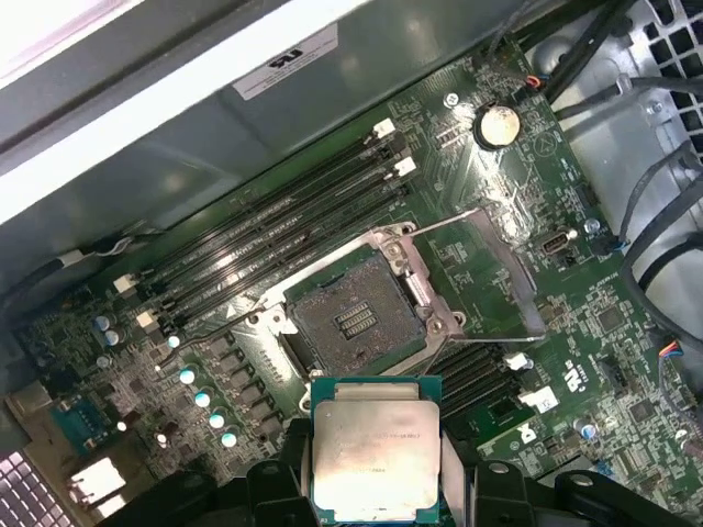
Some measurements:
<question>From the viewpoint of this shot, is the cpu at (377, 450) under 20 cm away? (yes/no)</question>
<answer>Yes.</answer>
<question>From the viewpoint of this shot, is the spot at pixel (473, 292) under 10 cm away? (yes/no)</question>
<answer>No.</answer>
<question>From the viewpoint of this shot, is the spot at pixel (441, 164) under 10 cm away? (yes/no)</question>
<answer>No.</answer>
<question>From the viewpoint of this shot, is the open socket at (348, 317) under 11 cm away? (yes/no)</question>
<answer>No.</answer>
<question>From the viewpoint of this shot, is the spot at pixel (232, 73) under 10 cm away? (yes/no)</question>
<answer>Yes.</answer>
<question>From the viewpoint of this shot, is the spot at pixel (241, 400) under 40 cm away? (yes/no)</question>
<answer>Yes.</answer>
